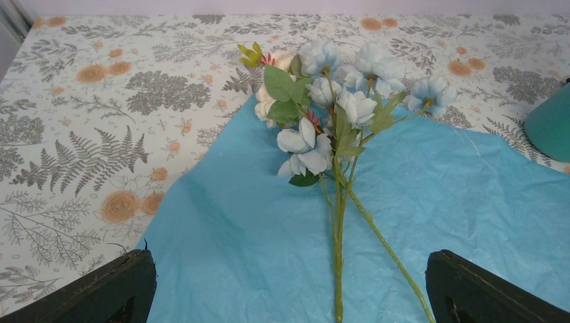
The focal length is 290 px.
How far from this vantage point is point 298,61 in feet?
1.33

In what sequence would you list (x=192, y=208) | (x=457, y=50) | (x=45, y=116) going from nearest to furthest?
(x=192, y=208) → (x=45, y=116) → (x=457, y=50)

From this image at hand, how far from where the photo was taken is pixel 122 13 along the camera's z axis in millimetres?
523

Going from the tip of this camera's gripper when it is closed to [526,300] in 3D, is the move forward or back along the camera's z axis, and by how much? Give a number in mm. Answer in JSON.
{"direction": "back", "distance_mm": 34}

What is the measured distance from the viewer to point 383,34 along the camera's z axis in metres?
0.54

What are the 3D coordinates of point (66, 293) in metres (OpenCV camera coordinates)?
(-0.049, 0.030, 0.065)

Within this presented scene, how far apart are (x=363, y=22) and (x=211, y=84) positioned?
0.32 meters

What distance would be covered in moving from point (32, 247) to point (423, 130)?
0.51 metres

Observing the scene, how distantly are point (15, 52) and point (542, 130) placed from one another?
819 millimetres

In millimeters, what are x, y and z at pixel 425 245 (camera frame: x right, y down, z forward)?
(162, 99, 338)

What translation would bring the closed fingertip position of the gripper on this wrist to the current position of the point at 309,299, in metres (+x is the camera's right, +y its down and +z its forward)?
(0.022, 0.109, 0.205)

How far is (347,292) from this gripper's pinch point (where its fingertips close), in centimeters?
24.5

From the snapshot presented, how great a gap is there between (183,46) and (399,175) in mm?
401

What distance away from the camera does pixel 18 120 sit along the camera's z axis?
39.1 cm

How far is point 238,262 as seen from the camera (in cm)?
31.2

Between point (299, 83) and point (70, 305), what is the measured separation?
35.4 cm

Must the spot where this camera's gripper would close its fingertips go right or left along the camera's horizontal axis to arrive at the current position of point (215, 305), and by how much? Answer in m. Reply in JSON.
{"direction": "left", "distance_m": 0.073}

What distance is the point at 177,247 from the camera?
307mm

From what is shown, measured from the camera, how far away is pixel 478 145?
402mm

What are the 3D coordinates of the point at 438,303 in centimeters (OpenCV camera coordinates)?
(4.6, 4.3, 8.7)

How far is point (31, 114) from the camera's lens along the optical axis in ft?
1.31

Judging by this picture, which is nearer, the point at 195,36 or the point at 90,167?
the point at 90,167

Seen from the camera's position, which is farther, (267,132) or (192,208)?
(267,132)

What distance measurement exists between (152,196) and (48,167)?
0.460 feet

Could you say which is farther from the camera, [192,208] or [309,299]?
[192,208]

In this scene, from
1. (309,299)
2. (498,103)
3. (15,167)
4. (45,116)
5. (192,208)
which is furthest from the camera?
(498,103)

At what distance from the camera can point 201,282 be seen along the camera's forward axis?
297mm
